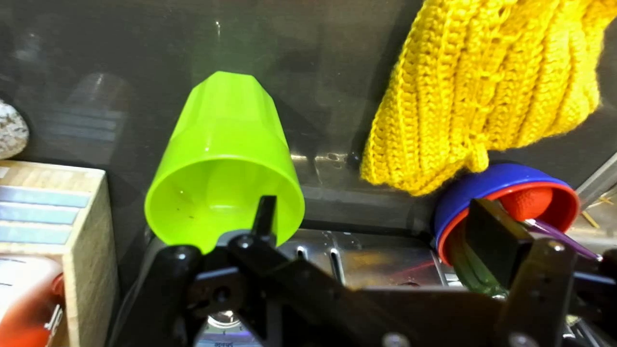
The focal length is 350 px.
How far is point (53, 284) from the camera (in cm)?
25.4
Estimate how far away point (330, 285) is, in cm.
9.0
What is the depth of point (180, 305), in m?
0.088
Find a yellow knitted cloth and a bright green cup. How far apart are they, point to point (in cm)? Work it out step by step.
Yellow knitted cloth: at (493, 86), depth ≈ 24.6 cm
Bright green cup: at (247, 152), depth ≈ 17.1 cm
Difference across the image ≈ 16.6 cm
Depth difference = 24.6 - 17.1 = 7.5 cm
Total distance = √(difference across the image² + depth difference²) = √(16.6² + 7.5²) = 18.2 cm
